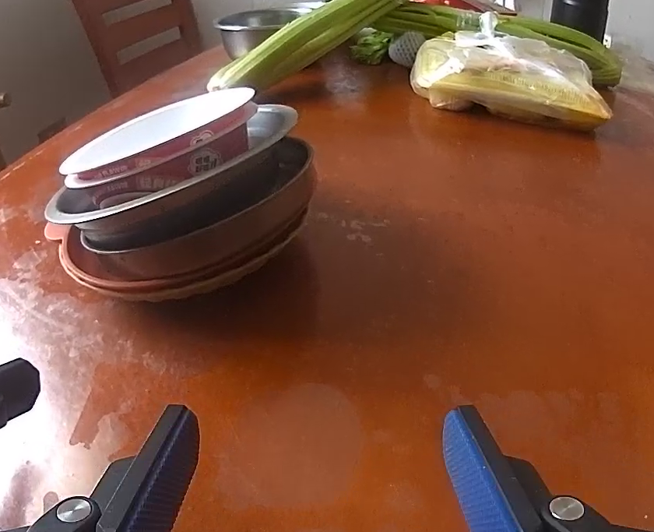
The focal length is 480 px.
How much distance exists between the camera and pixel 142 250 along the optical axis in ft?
0.668

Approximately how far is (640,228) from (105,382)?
0.372 metres

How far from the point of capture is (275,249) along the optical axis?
0.239m

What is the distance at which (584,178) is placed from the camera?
0.371 meters

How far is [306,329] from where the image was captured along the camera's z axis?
236 millimetres

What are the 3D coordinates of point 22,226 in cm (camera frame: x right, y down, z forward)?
(-23.4, -3.3, 31.8)

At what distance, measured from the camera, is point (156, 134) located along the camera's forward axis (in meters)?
0.203

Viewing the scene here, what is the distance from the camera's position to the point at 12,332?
0.231m

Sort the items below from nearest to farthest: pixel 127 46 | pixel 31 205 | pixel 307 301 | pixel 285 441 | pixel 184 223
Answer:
1. pixel 285 441
2. pixel 184 223
3. pixel 307 301
4. pixel 31 205
5. pixel 127 46

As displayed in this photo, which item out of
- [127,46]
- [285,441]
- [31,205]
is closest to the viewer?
[285,441]

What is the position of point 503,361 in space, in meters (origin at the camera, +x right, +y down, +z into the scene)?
(0.085, 0.045, 0.218)

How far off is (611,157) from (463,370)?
1.098ft

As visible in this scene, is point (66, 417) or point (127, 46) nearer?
point (66, 417)

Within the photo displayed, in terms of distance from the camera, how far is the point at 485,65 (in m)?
0.433

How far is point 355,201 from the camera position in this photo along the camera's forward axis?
33.1cm

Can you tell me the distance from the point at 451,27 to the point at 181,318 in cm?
53.6

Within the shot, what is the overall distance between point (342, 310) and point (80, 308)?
0.484 feet

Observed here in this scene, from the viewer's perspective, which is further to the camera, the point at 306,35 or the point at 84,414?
the point at 306,35

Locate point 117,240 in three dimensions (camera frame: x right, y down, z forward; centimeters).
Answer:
(-9.9, -1.3, 21.3)

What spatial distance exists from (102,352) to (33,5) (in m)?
1.251

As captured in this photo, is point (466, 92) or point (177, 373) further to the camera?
point (466, 92)

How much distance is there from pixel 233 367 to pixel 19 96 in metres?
1.232

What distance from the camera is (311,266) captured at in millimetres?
275
